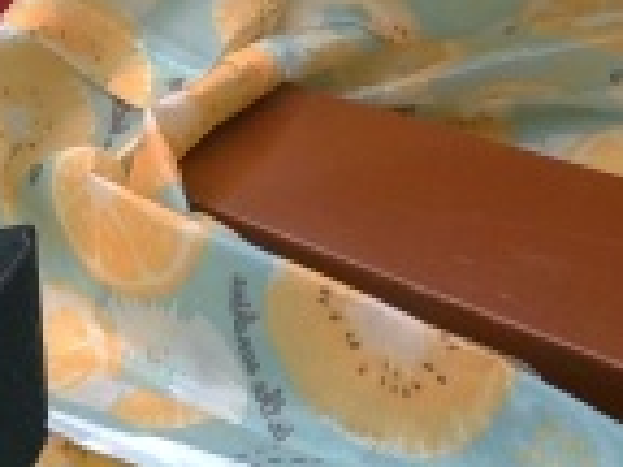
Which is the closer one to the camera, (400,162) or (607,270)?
(607,270)

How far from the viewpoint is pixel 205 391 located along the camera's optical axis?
0.190 m

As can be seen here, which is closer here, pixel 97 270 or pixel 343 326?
pixel 343 326

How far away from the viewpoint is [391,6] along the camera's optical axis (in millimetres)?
259

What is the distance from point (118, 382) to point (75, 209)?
0.045 m

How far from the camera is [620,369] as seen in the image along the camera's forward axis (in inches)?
6.64

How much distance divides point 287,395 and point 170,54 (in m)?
0.096

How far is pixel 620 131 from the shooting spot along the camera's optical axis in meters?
0.289

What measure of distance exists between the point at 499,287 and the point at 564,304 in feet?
0.041

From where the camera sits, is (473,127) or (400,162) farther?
(473,127)

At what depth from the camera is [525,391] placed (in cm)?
16.5

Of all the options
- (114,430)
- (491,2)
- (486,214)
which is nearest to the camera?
(114,430)

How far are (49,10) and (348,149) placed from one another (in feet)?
0.253

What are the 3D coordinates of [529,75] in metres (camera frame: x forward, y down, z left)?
(0.271, -0.045, -0.062)

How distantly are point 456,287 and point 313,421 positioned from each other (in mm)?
38

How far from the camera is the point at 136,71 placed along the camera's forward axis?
0.230 meters

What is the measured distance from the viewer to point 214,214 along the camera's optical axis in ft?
0.701

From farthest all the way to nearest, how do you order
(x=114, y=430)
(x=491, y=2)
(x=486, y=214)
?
(x=491, y=2), (x=486, y=214), (x=114, y=430)

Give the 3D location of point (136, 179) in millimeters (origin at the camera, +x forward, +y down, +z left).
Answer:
(205, -12, 39)

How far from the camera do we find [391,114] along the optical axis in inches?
8.97

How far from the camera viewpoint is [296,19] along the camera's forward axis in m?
0.250

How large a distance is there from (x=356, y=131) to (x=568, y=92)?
0.281 ft

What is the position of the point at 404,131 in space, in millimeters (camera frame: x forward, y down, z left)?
(222, -24, -22)
